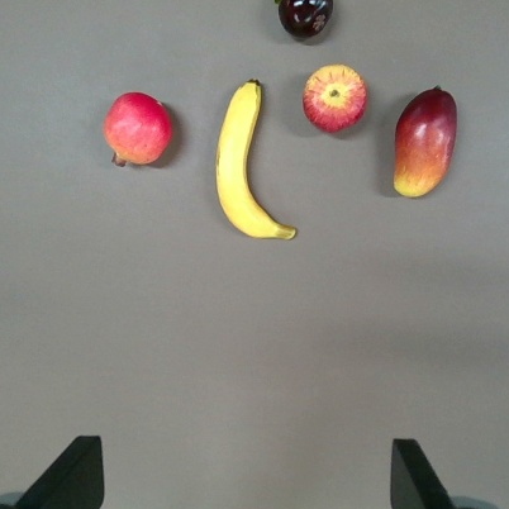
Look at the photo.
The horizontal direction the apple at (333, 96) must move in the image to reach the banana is left.
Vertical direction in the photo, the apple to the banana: down.
